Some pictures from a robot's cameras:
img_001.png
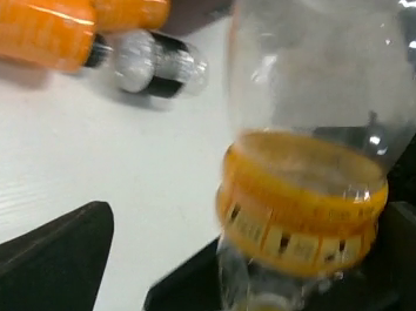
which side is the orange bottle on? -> left
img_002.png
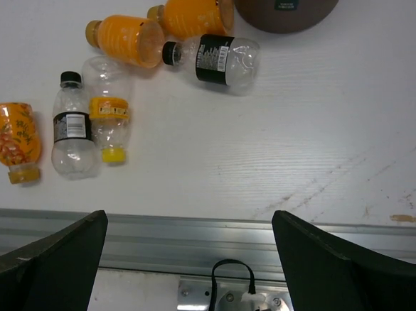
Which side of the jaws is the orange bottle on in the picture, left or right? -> left
